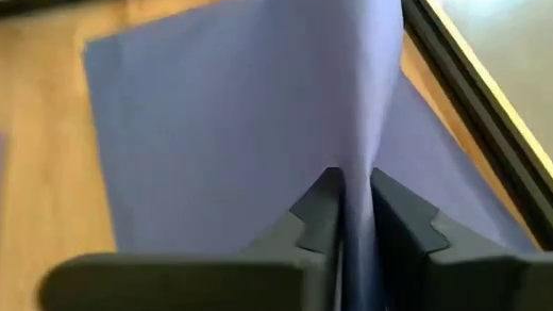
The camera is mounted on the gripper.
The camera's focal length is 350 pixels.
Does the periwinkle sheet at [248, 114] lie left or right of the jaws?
Left
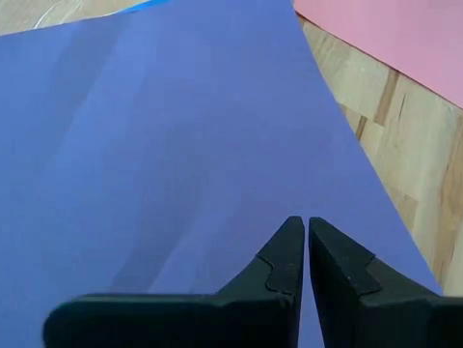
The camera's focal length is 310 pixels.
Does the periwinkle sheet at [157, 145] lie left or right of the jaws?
Left
